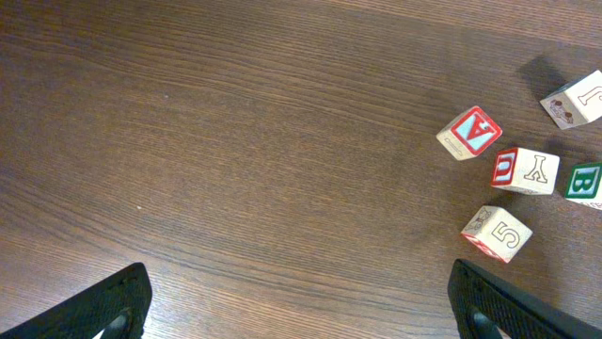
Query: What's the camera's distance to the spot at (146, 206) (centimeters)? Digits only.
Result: 28.4
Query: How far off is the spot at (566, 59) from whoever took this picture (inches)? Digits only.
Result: 10.5
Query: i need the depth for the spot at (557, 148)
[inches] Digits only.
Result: 10.3
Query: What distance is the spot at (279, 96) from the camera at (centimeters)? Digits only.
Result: 28.3
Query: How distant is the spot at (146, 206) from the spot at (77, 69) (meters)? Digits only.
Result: 0.157
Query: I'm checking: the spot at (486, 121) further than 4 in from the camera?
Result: Yes
